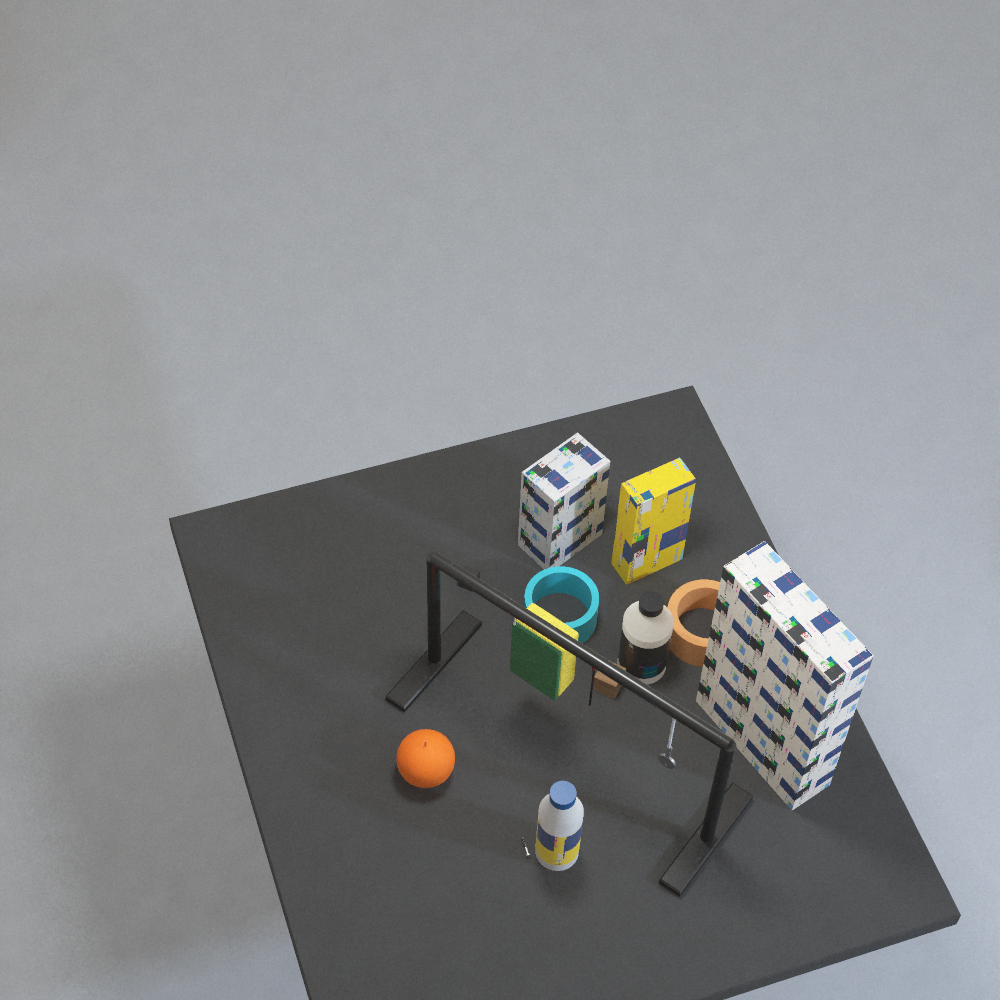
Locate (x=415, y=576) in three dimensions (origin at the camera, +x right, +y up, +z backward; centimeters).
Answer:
(-11.0, -9.9, -255.1)

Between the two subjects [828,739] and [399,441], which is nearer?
[828,739]

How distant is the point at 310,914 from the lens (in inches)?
89.47

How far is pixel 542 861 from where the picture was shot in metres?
2.308

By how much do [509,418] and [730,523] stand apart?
106.2 centimetres

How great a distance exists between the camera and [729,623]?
226.4cm

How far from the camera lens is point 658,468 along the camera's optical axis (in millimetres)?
2439

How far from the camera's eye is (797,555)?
3.452 metres

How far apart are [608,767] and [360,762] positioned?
0.302 m

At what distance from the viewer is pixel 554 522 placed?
246.6cm

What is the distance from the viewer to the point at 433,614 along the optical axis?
7.771ft

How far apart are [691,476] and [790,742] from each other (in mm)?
361

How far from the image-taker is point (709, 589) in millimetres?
2496

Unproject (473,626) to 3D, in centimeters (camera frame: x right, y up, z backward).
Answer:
(-3.4, -16.1, -249.4)

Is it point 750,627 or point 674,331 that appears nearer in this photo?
point 750,627

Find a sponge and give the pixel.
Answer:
(542, 656)

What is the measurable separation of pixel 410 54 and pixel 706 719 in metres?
2.184

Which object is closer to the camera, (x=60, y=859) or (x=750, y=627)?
(x=750, y=627)
